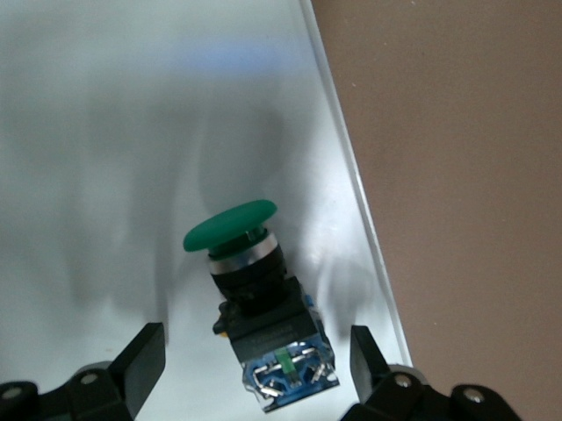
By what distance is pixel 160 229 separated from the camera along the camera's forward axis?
6.34 inches

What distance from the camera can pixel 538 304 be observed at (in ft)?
0.638

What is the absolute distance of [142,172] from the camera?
156 millimetres

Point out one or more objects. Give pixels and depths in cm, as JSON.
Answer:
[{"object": "green-capped button", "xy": [255, 281], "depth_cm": 14.3}]

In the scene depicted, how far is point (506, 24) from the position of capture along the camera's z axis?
0.562 ft

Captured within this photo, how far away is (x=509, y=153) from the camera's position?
0.591ft

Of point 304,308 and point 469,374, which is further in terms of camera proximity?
point 469,374

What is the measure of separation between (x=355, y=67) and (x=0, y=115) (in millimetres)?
165

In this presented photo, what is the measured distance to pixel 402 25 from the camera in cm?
16.9

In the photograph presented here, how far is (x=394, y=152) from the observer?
177 millimetres

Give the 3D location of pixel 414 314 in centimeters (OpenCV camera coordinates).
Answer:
(7.4, 5.8, 19.1)

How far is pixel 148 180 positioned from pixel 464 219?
6.47 inches

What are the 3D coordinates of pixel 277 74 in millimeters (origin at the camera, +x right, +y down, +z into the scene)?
(-3, -63, 154)

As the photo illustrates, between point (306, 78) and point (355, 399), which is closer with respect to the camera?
point (306, 78)

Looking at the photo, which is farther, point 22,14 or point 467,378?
point 467,378

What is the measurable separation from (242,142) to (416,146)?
9.1cm

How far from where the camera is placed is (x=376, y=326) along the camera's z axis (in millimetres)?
178

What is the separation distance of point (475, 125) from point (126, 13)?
17.6cm
